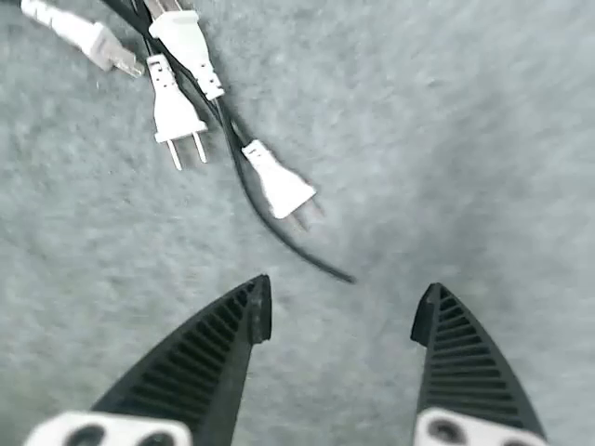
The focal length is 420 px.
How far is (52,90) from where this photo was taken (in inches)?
7.74

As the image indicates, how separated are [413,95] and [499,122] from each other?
5.8cm

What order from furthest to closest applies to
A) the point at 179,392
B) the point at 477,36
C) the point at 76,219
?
the point at 477,36 → the point at 76,219 → the point at 179,392

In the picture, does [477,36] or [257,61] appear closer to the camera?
[257,61]

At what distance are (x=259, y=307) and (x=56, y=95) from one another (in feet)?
0.510

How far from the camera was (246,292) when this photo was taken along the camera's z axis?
12.1cm

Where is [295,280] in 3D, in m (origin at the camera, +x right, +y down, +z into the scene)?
(-0.007, 0.032, 0.236)

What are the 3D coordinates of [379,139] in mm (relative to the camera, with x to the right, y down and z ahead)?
(41, -47, 236)

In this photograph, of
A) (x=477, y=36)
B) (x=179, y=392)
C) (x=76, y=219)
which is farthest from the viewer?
(x=477, y=36)

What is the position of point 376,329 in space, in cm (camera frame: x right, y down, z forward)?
(4.1, 6.4, 25.1)

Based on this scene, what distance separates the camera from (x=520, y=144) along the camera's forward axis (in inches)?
10.11

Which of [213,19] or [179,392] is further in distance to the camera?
[213,19]

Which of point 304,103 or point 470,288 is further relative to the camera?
point 470,288

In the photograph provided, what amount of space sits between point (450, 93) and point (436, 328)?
177 mm

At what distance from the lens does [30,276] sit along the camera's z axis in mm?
207

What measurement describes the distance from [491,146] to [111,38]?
0.694 feet

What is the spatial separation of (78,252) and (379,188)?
0.162m

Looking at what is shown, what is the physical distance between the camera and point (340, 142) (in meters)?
0.231

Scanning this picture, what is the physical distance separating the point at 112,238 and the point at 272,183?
0.086 metres

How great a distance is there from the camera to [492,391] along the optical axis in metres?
0.085

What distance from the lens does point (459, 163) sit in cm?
24.9

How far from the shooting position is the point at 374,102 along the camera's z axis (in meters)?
0.233

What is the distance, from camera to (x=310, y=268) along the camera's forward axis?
23.7 centimetres
